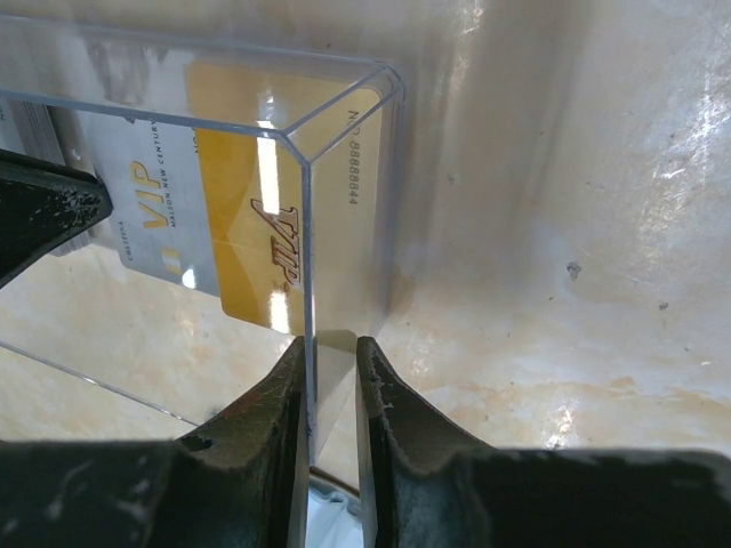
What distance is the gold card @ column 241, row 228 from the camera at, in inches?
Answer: About 6 in from the camera.
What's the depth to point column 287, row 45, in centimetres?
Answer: Approximately 14 cm.
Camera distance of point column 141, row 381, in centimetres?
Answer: Around 27 cm.
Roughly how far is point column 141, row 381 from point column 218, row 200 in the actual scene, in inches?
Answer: I'd say 7 in.
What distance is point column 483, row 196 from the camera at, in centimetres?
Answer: Approximately 14 cm.
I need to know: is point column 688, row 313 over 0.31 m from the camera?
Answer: no
